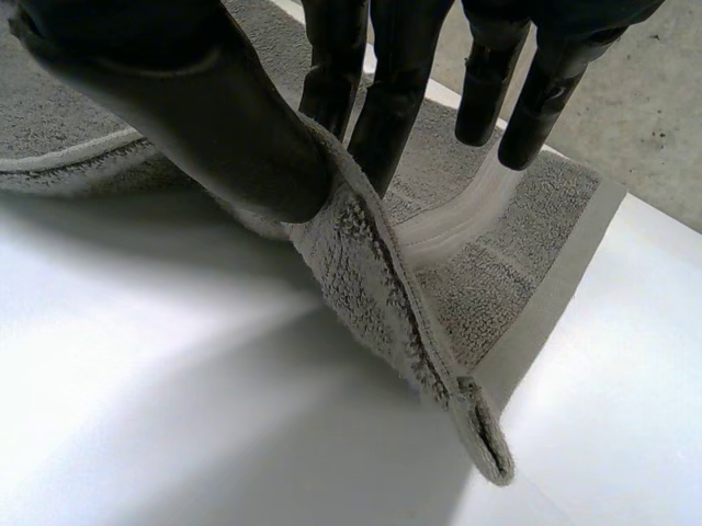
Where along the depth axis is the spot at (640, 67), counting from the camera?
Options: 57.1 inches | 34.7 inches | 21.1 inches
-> 21.1 inches
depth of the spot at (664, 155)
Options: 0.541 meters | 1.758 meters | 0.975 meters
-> 0.541 meters
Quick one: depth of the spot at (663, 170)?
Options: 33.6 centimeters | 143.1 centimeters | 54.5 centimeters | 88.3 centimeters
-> 54.5 centimeters
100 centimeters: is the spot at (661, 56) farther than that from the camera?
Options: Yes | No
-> No
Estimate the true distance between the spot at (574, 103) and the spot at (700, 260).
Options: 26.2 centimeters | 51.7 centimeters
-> 26.2 centimeters
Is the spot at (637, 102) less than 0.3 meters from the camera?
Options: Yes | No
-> No
